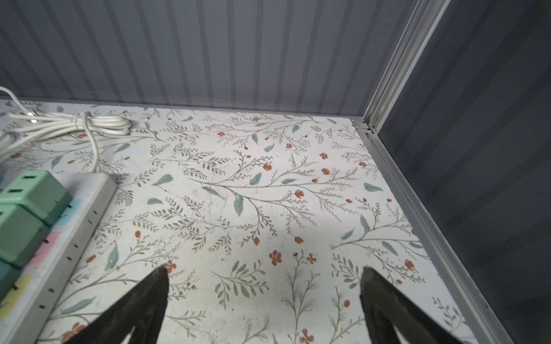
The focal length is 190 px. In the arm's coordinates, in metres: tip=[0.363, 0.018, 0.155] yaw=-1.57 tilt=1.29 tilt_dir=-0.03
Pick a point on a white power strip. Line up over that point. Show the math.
White power strip: pixel (56, 261)
Going straight down, the gripper lands at: (250, 334)
Gap right in the image ≈ -0.204 m
Gap up in the image ≈ 0.052 m
Image right, in the arm's axes = (cos(yaw), sin(yaw)) = (cos(-1.57), sin(-1.57)) = (0.001, -1.000)
Image up, in the arm's axes = (-sin(yaw), cos(yaw)) = (1.000, 0.001)
Move = gap right * image right + gap up * image up = -0.204 * (0.001, -1.000) + 0.052 * (1.000, 0.001) = (0.052, 0.204) m
Target = tip + move = (0.363, 0.018) + (0.052, 0.204) = (0.415, 0.222) m
Distance to move = sqrt(0.052^2 + 0.204^2) = 0.211 m
Lined up before moving (within 0.02 m)? 0.211 >= 0.02, so no
